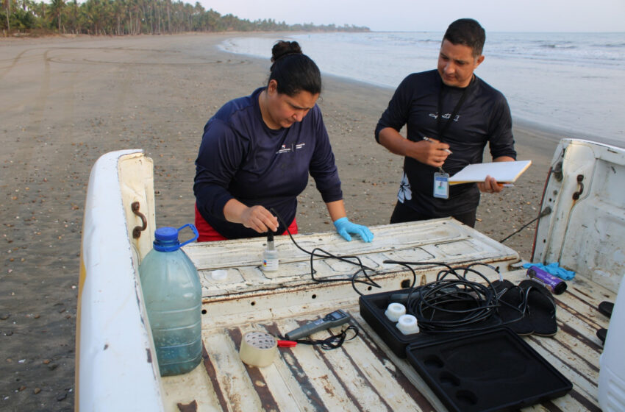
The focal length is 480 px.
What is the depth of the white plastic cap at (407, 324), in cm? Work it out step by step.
Opposite edges: (396, 326), (418, 326)
True size ≈ 7.9 cm
Size in pixels = 418 − 396 = 22 px
Depth = focal length × true size ÷ size in pixels = 480 × 7.9 ÷ 22 = 172.4 cm
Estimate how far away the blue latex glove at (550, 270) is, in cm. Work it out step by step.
Opposite edges: (523, 263), (573, 278)
True size ≈ 26.1 cm
Size in pixels = √((573 − 523)² + (278 − 263)²) = 52 px
Depth = focal length × true size ÷ size in pixels = 480 × 26.1 ÷ 52 = 240.9 cm
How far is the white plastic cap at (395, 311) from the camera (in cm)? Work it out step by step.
Opposite edges: (388, 319), (403, 305)
True size ≈ 7.7 cm
Size in pixels = √((403 − 388)² + (319 − 305)²) = 21 px
Depth = focal length × true size ÷ size in pixels = 480 × 7.7 ÷ 21 = 176.0 cm
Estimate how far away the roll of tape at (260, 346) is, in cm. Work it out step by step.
Opposite edges: (239, 349), (277, 349)
True size ≈ 12.6 cm
Size in pixels = 277 − 239 = 38 px
Depth = focal length × true size ÷ size in pixels = 480 × 12.6 ÷ 38 = 159.2 cm
